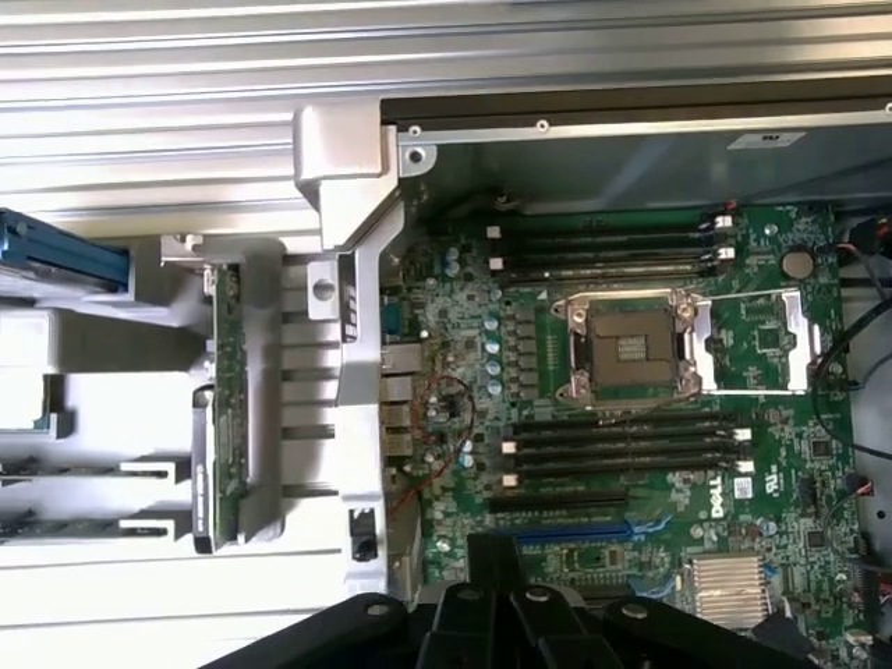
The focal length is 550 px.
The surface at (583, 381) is 0.022 m above the table.
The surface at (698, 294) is 0.019 m above the table.
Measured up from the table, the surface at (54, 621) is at 0.000 m.
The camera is 0.379 m above the table.
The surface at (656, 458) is 0.018 m above the table.
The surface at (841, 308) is 0.017 m above the table.
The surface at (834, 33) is 0.000 m above the table.
